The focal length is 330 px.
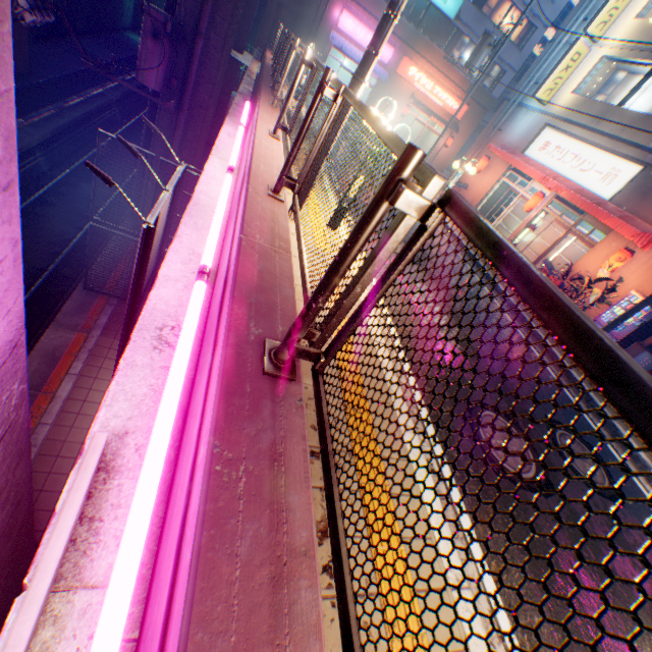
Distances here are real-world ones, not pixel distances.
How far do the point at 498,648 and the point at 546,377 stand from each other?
6387 mm

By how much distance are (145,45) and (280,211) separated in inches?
329

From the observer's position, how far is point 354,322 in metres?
1.62

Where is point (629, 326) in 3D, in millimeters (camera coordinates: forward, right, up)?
(10367, 9638, -16)

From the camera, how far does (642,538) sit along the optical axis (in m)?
4.89

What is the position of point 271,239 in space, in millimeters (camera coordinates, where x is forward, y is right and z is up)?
(2967, -496, 783)

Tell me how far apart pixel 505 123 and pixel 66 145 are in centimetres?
2363

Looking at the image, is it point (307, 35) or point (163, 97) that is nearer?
point (163, 97)

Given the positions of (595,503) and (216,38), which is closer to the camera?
(595,503)

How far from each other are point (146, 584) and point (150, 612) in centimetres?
27

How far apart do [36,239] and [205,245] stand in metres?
12.5

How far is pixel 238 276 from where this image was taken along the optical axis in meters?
2.34

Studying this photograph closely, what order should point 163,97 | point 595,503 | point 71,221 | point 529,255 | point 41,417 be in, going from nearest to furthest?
1. point 595,503
2. point 41,417
3. point 163,97
4. point 71,221
5. point 529,255

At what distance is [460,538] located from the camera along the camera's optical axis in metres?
3.24

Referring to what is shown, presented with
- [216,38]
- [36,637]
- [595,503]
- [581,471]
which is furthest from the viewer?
[216,38]

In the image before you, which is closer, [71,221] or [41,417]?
[41,417]

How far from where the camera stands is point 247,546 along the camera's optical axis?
1215 mm

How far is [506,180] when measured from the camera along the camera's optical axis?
17.9 m

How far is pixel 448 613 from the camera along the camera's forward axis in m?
2.46

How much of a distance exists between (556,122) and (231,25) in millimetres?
15447

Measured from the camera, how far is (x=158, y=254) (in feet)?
22.4

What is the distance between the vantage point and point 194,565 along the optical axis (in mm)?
1109

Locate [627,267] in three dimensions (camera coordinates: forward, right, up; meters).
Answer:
(11.64, 10.75, 2.09)
